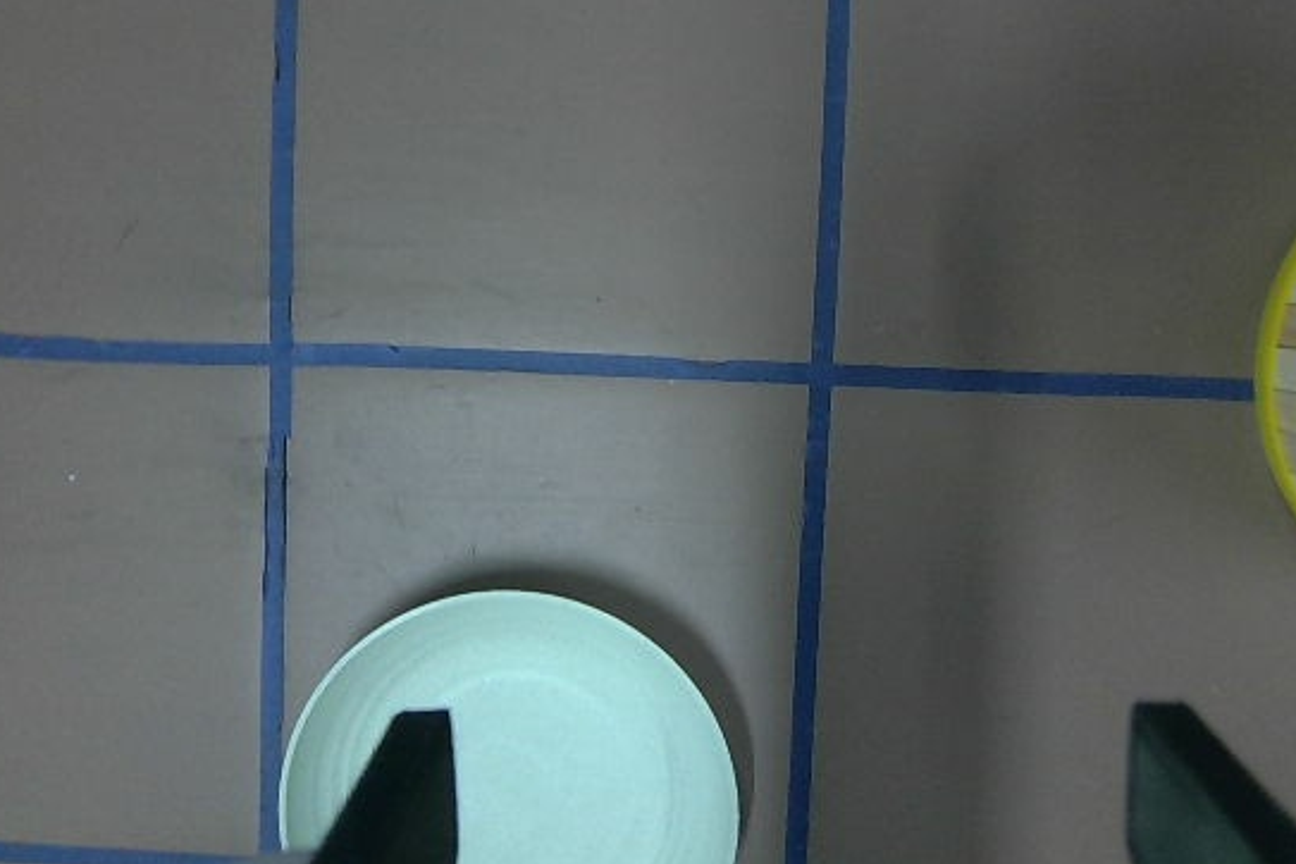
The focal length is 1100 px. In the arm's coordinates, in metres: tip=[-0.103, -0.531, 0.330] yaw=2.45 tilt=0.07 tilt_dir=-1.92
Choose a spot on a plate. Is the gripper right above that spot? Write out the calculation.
Plate: pixel (593, 769)
Where the gripper would land: (744, 435)
Offset right in the picture ≈ -0.069 m
Offset up in the picture ≈ -0.152 m
Picture right, in the arm's axes = (cos(yaw), sin(yaw)) = (cos(2.45), sin(2.45)) = (-0.770, 0.638)
Picture up, in the arm's axes = (-sin(yaw), cos(yaw)) = (-0.638, -0.770)
Move = offset right × picture right + offset up × picture up = -0.069 × (-0.770, 0.638) + (-0.152) × (-0.638, -0.770) = (0.150, 0.073) m
Target = tip + move = (-0.103, -0.531) + (0.150, 0.073) = (0.047, -0.458) m
Distance to move = √(0.150² + 0.073²) = 0.167 m
Lined up (within 0.02 m)? 0.167 ≥ 0.02, so no
